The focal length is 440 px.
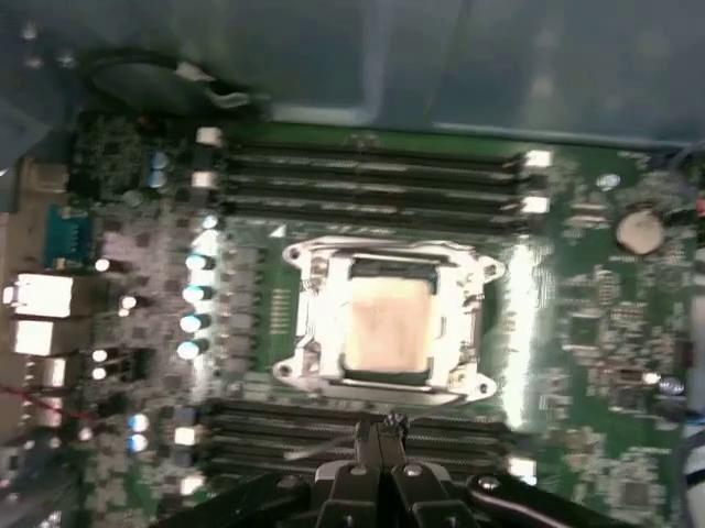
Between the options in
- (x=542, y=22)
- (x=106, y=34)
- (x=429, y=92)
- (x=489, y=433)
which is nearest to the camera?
(x=542, y=22)

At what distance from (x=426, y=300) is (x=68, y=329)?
0.163m

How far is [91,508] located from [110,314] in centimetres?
9.6

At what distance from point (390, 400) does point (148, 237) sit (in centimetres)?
14.2

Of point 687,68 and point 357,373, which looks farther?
point 357,373

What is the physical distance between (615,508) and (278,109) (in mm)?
247

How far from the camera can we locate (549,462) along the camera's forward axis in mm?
205

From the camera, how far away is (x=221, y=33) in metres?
0.145

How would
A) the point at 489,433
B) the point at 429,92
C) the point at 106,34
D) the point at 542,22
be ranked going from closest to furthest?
the point at 542,22 < the point at 106,34 < the point at 429,92 < the point at 489,433

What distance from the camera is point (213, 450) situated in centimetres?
20.4

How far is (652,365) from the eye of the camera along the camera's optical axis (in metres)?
0.206

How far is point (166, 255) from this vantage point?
213 millimetres

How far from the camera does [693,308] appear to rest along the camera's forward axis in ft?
0.676

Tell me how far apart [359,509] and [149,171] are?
0.626ft

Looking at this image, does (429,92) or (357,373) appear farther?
(357,373)

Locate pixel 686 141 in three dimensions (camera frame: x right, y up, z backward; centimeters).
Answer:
(15.4, 5.9, -19.8)

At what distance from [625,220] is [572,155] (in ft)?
0.129

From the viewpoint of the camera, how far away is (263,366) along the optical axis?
0.210 m

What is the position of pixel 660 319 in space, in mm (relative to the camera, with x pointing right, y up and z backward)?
(148, -24, -206)

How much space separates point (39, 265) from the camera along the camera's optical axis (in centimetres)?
19.9

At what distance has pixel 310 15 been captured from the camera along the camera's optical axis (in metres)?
0.131

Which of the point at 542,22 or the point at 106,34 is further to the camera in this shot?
the point at 106,34

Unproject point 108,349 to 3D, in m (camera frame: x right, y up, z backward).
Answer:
(-0.115, -0.038, -0.205)
